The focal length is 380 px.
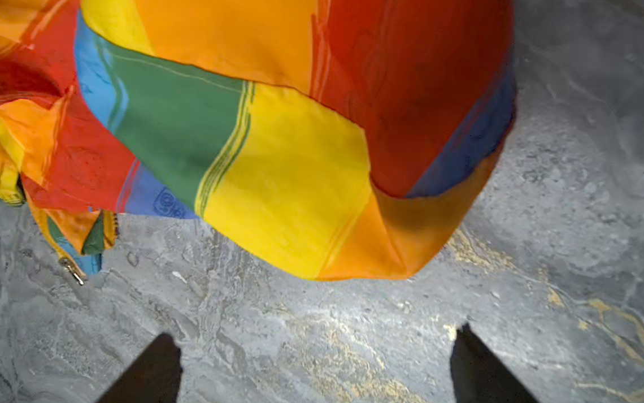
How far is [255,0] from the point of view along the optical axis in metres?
0.10

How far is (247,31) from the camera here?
0.11 m

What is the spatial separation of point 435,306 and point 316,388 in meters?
0.09

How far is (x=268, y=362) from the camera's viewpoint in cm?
25.8

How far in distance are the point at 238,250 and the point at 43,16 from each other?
16.8 cm

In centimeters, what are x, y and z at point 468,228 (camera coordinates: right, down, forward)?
(6.8, 1.0, 18.1)

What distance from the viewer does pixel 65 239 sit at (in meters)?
0.30

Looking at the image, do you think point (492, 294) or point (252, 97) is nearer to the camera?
point (252, 97)

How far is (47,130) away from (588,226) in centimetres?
29.3

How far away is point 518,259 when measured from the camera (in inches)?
6.85

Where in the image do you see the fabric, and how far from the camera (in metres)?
[231, 14], 0.106 metres

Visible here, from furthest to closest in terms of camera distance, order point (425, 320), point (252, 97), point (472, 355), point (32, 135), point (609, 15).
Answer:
1. point (32, 135)
2. point (425, 320)
3. point (609, 15)
4. point (252, 97)
5. point (472, 355)

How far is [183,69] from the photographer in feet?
0.37

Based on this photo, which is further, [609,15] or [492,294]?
[492,294]

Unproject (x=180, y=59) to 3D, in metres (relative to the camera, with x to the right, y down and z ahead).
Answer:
(-0.045, -0.042, 0.113)

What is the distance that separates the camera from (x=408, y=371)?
0.695ft

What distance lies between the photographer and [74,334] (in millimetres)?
365
